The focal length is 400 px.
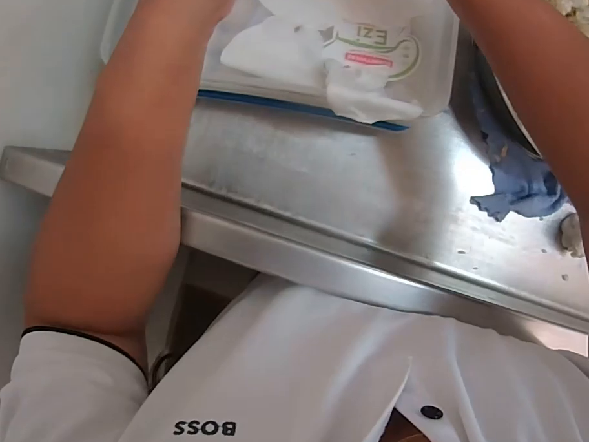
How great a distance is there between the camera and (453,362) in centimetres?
20.3

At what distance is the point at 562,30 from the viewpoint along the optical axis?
191mm

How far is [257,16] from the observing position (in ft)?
1.053

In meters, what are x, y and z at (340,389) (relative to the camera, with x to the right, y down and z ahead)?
(0.023, 0.087, 0.191)

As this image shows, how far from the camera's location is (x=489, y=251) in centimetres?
45.0

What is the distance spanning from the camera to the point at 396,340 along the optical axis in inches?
9.17

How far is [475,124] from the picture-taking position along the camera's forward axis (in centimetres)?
42.9

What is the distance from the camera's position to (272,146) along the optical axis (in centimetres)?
42.5

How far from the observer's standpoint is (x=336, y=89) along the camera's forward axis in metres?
0.290

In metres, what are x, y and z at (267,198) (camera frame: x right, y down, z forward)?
(-0.030, -0.024, 0.437)

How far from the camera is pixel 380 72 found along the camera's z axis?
32.6cm

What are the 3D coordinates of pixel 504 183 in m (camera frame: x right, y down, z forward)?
(0.255, -0.048, 0.433)

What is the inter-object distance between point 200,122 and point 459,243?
13.07 inches
